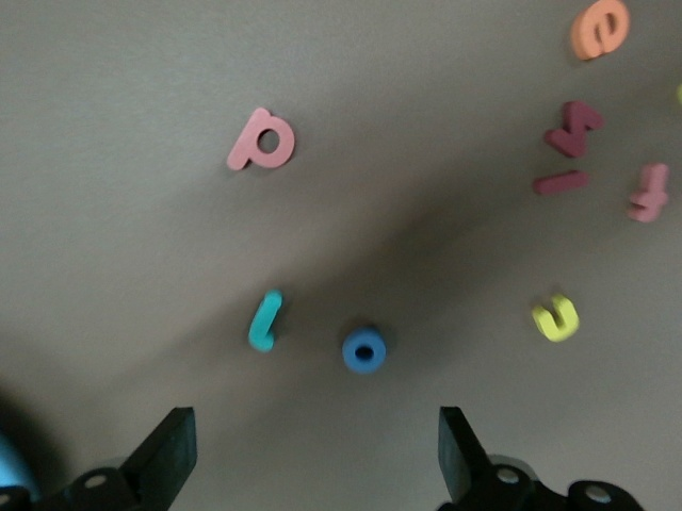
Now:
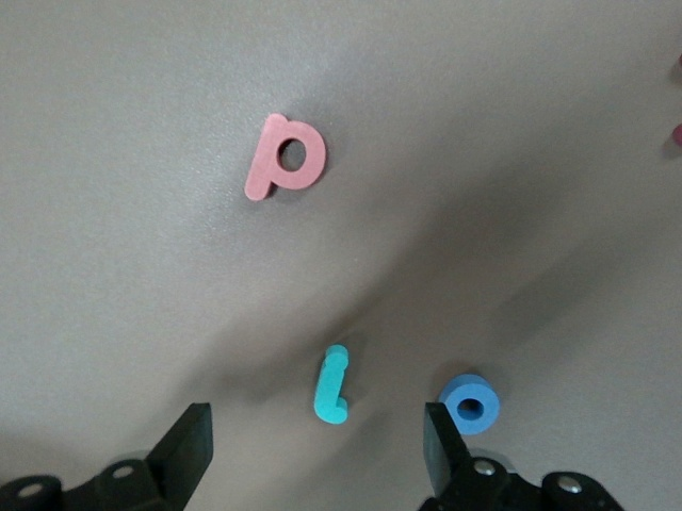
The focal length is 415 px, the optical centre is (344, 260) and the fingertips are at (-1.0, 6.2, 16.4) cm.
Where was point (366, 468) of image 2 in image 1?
[280, 390]
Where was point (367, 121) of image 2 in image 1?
[328, 128]
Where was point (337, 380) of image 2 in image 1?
[269, 317]
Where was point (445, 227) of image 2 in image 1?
[371, 217]
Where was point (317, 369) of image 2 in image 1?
[256, 307]
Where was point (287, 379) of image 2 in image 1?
[231, 310]
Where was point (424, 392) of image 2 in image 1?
[334, 336]
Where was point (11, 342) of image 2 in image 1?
out of view
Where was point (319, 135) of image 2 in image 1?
[291, 131]
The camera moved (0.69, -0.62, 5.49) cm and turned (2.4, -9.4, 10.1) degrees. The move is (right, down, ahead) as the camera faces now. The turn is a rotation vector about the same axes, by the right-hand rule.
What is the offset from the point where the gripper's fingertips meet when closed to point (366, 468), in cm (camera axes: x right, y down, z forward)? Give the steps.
Same point in image 1: (280, 390)
Lens distortion: small
Corrected for the turn = (280, 390) rotated by (-2.4, 9.4, -10.1) degrees = (373, 412)
Disparity in y = 412 - 468 = -56 px
Pixels from centre = 412 - 260 = 152 px
Depth = (focal length * move down - pixels from centre * move ahead) / disparity = (415 * (-0.62) - 152 * 5.49) / (-56) = (-257.3 - 834.48) / (-56) = -1091.78 / (-56) = 19.5 cm
Right of the camera = (x - centre x) * depth / focal length = (366 - 344) * 19.5 / 415 = 1.0 cm
Down from the camera = (y - centre y) * depth / focal length = (468 - 260) * 19.5 / 415 = 9.8 cm
From the fingertips = (right, down, depth) - fingertips = (1.0, 9.8, 19.5) - (-1.0, 6.2, 16.4) = (2.0, 3.6, 3.1) cm
Is that point where the fingertips would close? no
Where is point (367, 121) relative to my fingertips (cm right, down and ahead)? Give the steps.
Same point in image 1: (328, 128)
Lens distortion: small
Corrected for the turn = (328, 128) rotated by (-2.4, 9.4, -10.1) degrees = (375, 145)
Disparity in y = 145 - 121 = 24 px
Pixels from centre = 145 - 260 = -115 px
Depth = (focal length * move down - pixels from centre * move ahead) / disparity = (415 * (-0.62) - (-115) * 5.49) / 24 = (-257.3 - (-631.35)) / 24 = 374.05 / 24 = 15.6 cm
Right of the camera = (x - centre x) * depth / focal length = (367 - 344) * 15.6 / 415 = 0.9 cm
Down from the camera = (y - centre y) * depth / focal length = (121 - 260) * 15.6 / 415 = -5.2 cm
From the fingertips = (right, down, depth) - fingertips = (0.9, -5.2, 15.6) - (-1.0, 6.2, 16.4) = (1.9, -11.4, -0.8) cm
Is that point where the fingertips would close? no
